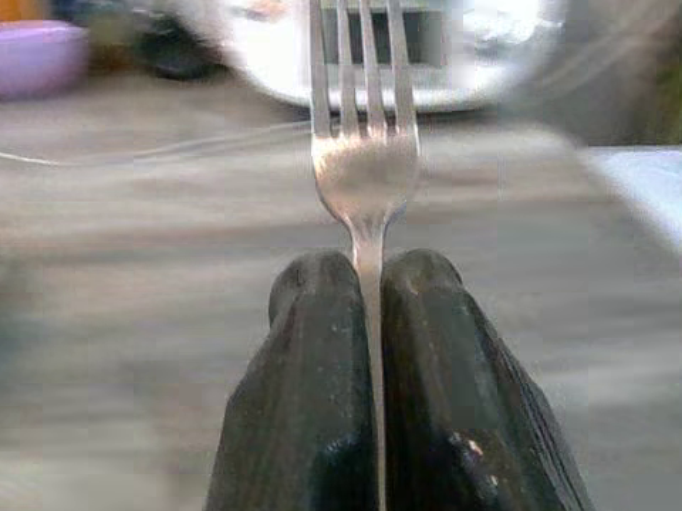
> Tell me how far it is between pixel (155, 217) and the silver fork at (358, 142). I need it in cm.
28.7
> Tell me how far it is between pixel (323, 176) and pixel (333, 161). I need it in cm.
0.4
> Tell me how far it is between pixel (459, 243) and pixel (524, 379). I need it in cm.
27.6
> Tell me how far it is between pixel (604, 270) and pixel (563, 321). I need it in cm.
6.1
